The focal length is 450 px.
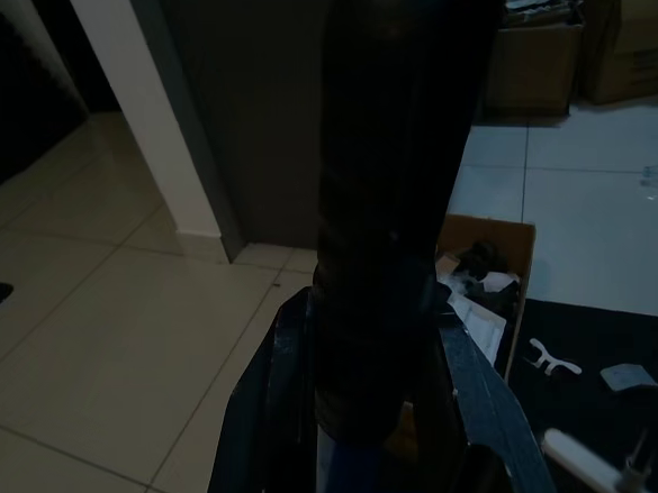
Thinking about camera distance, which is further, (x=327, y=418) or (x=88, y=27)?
(x=88, y=27)

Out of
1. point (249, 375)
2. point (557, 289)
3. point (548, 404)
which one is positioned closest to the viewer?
point (249, 375)

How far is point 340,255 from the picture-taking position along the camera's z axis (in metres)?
0.075

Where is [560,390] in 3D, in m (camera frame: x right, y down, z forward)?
(0.393, 0.244, 0.756)

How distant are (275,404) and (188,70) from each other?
38.42 inches

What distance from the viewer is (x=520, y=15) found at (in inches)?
53.12

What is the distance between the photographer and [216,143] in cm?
101.5

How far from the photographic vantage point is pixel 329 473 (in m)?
0.111

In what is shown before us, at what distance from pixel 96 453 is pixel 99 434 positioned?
36 mm

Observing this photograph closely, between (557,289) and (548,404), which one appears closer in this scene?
(548,404)

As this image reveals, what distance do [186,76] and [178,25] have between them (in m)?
0.099

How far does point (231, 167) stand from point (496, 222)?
23.51 inches

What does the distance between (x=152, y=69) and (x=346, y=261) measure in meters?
0.930

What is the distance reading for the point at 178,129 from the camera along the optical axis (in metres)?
0.936

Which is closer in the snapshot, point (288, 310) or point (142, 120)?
point (288, 310)

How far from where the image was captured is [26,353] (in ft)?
3.322

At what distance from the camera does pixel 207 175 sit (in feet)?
3.378

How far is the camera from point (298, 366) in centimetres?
7.4

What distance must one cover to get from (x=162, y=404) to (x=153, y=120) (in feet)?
1.903

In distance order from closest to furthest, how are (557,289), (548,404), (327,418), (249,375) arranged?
(249,375)
(327,418)
(548,404)
(557,289)

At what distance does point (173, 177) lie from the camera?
40.63 inches

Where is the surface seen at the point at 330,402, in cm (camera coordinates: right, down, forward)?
(0.0, 3.3, 9.5)

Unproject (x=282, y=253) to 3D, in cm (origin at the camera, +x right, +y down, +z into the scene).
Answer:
(-11.8, 1.7, 115.4)
